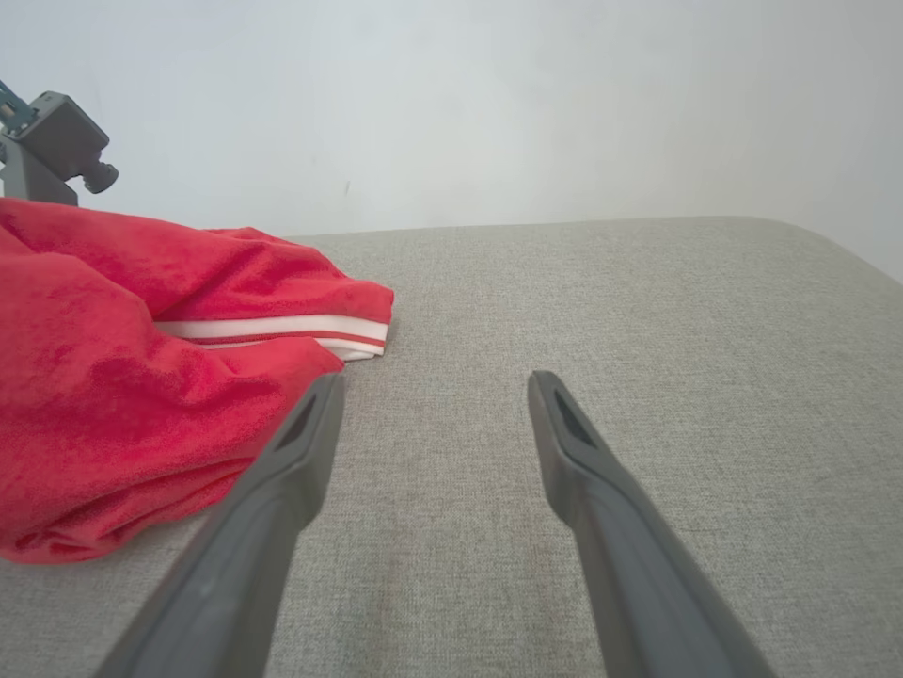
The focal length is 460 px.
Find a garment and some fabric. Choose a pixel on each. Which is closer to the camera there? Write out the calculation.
Garment: pixel (123, 342), depth: about 15.2 cm
Fabric: pixel (825, 429), depth: about 21.0 cm
Compare the depths: 15.2 < 21.0
Answer: garment
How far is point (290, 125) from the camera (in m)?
0.523
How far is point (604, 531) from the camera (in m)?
0.073
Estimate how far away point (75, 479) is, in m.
0.148
